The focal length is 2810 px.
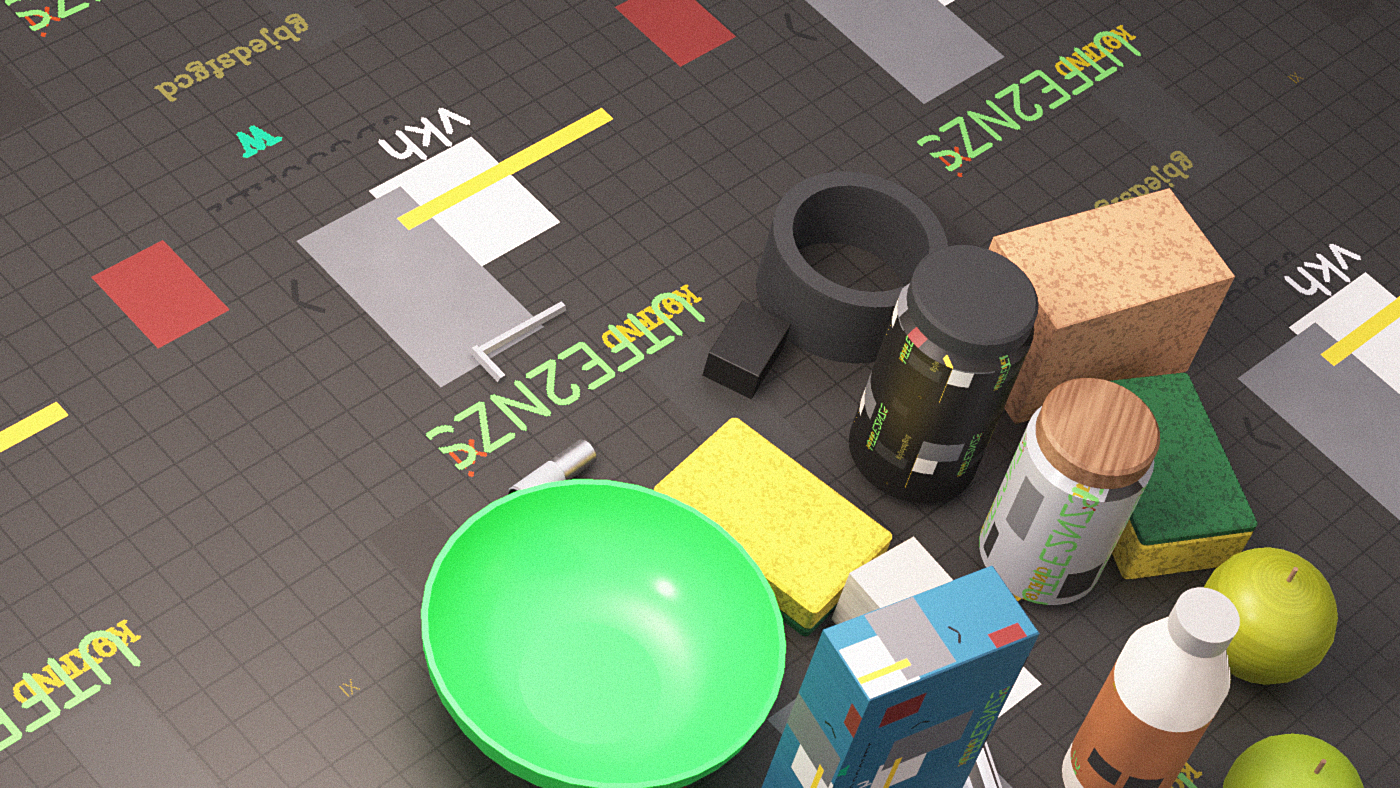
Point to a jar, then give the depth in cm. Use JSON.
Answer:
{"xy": [943, 373], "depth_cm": 139.0}

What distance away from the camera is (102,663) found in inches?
52.36

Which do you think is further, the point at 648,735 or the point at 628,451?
the point at 628,451

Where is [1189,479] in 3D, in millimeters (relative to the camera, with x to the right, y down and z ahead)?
(256, 45, 1473)

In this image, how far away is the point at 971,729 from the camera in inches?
49.65

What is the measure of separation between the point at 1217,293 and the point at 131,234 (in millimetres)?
581

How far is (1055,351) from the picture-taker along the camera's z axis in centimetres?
147.9

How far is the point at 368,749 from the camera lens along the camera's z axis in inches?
52.26

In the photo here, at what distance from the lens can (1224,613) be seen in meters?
1.282

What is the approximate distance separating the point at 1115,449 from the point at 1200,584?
14.4 centimetres

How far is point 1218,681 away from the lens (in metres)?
1.297

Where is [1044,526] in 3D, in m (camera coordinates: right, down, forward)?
(0.171, 0.066, 1.400)

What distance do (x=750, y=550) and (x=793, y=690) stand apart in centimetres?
7.4

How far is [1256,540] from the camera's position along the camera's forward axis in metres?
1.505

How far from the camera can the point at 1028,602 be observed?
145.2 centimetres

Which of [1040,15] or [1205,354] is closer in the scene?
[1205,354]

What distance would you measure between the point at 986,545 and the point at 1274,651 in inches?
6.09

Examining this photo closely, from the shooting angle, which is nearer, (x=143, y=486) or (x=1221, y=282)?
(x=143, y=486)
